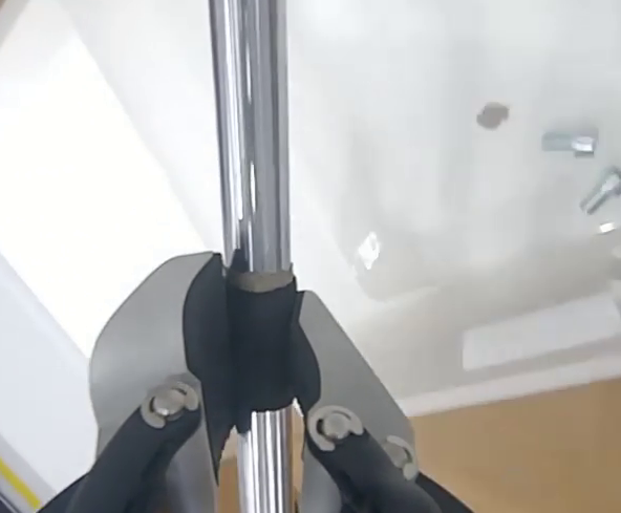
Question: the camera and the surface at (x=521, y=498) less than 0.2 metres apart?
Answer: no

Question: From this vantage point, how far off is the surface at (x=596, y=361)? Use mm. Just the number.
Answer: 274

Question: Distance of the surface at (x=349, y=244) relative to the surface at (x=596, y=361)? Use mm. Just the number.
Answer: 139

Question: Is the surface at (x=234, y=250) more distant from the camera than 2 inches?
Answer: yes

